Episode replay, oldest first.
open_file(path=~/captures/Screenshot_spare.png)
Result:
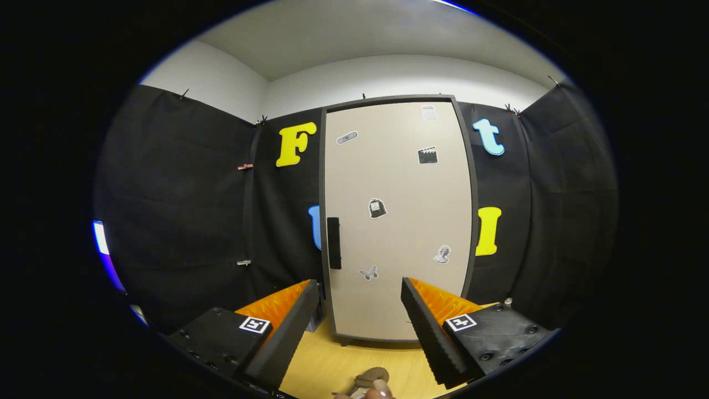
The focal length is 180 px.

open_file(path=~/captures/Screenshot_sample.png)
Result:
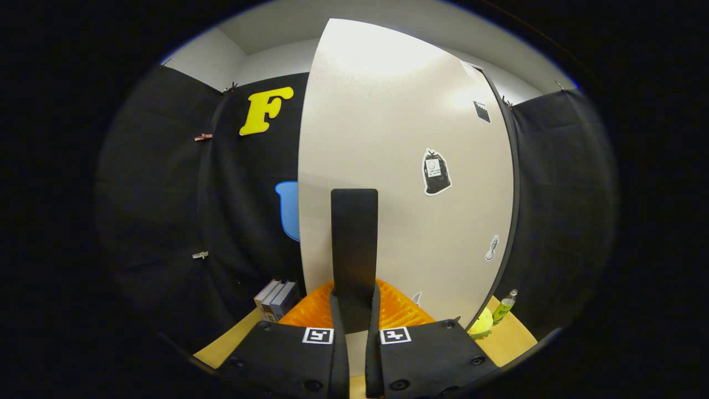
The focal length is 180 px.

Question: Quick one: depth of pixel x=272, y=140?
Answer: Maybe 71.5 cm.

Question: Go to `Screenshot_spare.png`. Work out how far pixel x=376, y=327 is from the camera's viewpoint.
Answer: It's roughly 43.0 cm from the lens.

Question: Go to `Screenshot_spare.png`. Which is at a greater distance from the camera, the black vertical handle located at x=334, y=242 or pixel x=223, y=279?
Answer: That's pixel x=223, y=279.

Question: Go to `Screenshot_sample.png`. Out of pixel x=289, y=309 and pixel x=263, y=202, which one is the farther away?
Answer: The farther one is pixel x=263, y=202.

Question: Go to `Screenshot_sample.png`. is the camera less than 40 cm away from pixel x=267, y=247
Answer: no

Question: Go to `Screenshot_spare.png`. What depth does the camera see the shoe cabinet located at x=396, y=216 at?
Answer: The shoe cabinet located at x=396, y=216 sits about 41.4 cm away.

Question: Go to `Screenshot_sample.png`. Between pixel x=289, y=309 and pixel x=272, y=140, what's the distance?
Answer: 77.4 cm or so.

